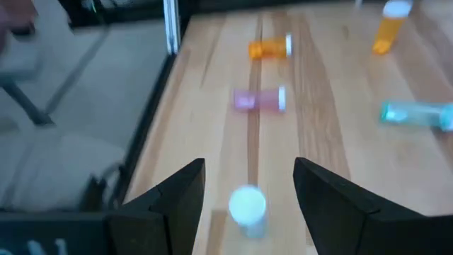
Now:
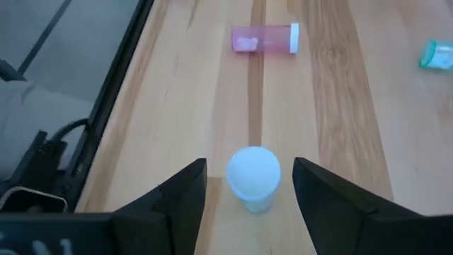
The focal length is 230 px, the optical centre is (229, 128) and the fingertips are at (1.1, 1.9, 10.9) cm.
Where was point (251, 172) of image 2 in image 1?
[246, 205]
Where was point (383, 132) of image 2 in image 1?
[353, 173]
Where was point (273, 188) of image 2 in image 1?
[264, 212]
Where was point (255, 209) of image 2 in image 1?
[253, 234]
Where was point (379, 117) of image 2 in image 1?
[349, 161]
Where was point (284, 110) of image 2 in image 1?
[275, 156]
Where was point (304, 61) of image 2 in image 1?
[291, 116]
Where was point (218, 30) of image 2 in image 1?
[223, 92]
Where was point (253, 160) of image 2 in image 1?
[248, 196]
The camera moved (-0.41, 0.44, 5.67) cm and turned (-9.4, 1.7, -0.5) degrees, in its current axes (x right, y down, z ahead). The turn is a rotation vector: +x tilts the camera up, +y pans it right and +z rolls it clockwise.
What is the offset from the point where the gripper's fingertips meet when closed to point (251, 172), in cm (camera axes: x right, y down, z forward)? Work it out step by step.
Same point in image 1: (246, 205)
Lens distortion: small
Without the rotation = (246, 205) rotated by (9.4, -1.7, 0.5) degrees = (238, 165)
Parallax in x = 238 - 251 = -13 px
Pixels from centre = 238 - 229 = 9 px
Depth = (focal length * move right - pixels from centre * move ahead) / parallax = (230 * (-0.41) - 9 * 5.67) / (-13) = (-94.3 - 51.03) / (-13) = -145.33 / (-13) = 11.2 cm
Right of the camera = (x - centre x) * depth / focal length = (251 - 229) * 11.2 / 230 = 1.1 cm
Down from the camera = (y - centre y) * depth / focal length = (172 - 128) * 11.2 / 230 = 2.1 cm
From the fingertips = (right, down, depth) - fingertips = (1.1, 2.1, 11.2) - (1.1, 1.9, 10.9) = (0.0, 0.2, 0.3) cm
Between the fingers? yes
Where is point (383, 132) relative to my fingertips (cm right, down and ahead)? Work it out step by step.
Same point in image 1: (353, 173)
Lens distortion: small
Without the rotation = (353, 173) rotated by (9.4, -1.7, 0.5) degrees = (342, 135)
Parallax in x = 342 - 383 = -41 px
Pixels from centre = 342 - 229 = 113 px
Depth = (focal length * move right - pixels from centre * move ahead) / parallax = (230 * (-0.41) - 113 * 5.67) / (-41) = (-94.3 - 640.71) / (-41) = -735.01 / (-41) = 17.9 cm
Right of the camera = (x - centre x) * depth / focal length = (383 - 229) * 17.9 / 230 = 12.0 cm
Down from the camera = (y - centre y) * depth / focal length = (132 - 128) * 17.9 / 230 = 0.3 cm
From the fingertips = (right, down, depth) - fingertips = (12.0, 0.3, 17.9) - (1.1, 1.9, 10.9) = (10.9, -1.6, 7.0) cm
Between the fingers? no
